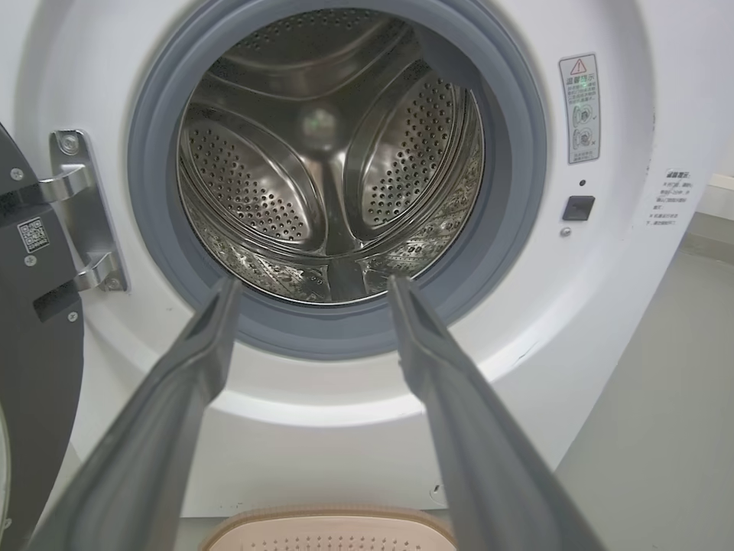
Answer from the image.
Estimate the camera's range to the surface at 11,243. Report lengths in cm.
21.6 centimeters

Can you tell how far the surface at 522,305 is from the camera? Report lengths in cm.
40.2 centimeters

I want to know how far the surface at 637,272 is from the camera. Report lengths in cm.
37.0 centimeters

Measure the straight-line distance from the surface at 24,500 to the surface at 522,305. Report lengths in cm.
46.0 centimeters

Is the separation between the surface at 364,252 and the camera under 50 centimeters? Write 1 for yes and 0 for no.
0

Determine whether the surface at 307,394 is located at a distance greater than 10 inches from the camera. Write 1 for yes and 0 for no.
1

